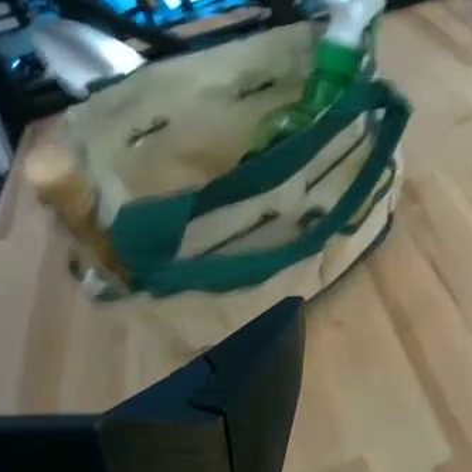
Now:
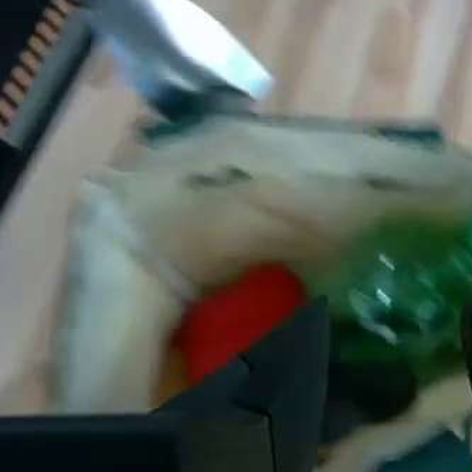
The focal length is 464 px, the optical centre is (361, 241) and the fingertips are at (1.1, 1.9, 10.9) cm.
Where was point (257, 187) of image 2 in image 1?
[174, 133]
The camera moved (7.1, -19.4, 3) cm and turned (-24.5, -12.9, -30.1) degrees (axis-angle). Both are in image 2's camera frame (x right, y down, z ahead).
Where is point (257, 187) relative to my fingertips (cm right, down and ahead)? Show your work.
In image 1: (174, 133)
Lens distortion: small
Corrected for the turn = (174, 133) rotated by (24.5, 12.9, 30.1) degrees = (404, -170)
Parallax in y = -170 - 187 = -357 px
Pixels from centre = -170 - 241 = -411 px
Depth = (focal length * move down - pixels from centre * move ahead) / parallax = (464 * (-19.4) - (-411) * 3) / (-357) = (-9001.6 - (-1233)) / (-357) = -7768.6 / (-357) = 21.8 cm
Right of the camera = (x - centre x) * depth / focal length = (257 - 361) * 21.8 / 464 = -4.9 cm
Down from the camera = (y - centre y) * depth / focal length = (187 - 241) * 21.8 / 464 = -2.5 cm
Offset = (right, down, depth) - fingertips = (-4.9, -2.5, 21.8) - (1.1, 1.9, 10.9) = (-6.0, -4.4, 10.9) cm
Between the fingers? no
